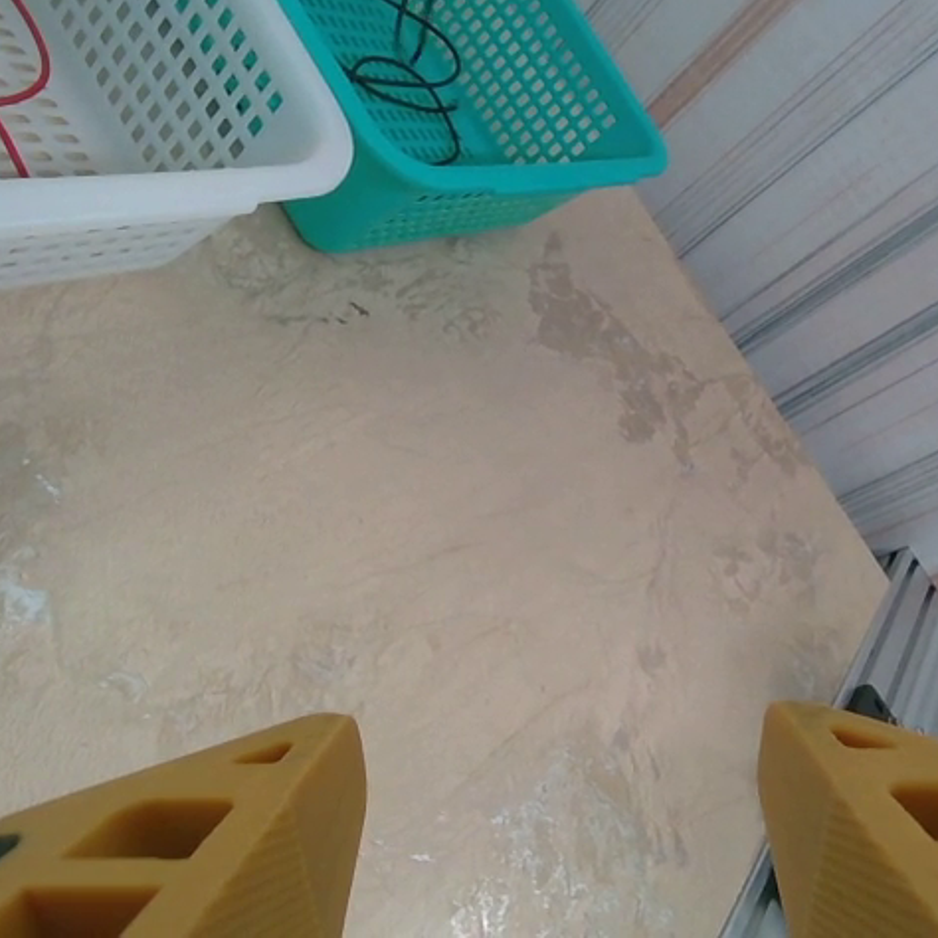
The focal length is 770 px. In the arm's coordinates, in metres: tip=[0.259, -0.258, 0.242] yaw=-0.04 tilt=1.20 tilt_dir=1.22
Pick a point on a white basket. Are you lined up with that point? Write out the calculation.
White basket: at (188, 111)
Spot straight below the gripper: (94, 906)
Error right in the image ≈ -0.075 m (measured parallel to the ground, though from here the point appears right of the landing spot)
Error up in the image ≈ 0.287 m
Image right, in the arm's axes = (cos(yaw), sin(yaw)) = (cos(-0.04), sin(-0.04)) = (0.999, -0.040)
Image up, in the arm's axes = (-sin(yaw), cos(yaw)) = (0.040, 0.999)
Move = error right × image right + error up × image up = -0.075 × (0.999, -0.040) + 0.287 × (0.040, 0.999) = (-0.063, 0.290) m
Goal = tip + move = (0.259, -0.258) + (-0.063, 0.290) = (0.196, 0.032) m
Length of the move = √((-0.063)² + 0.290²) = 0.297 m
Lined up (within 0.02 m)? 0.297 ≥ 0.02, so no
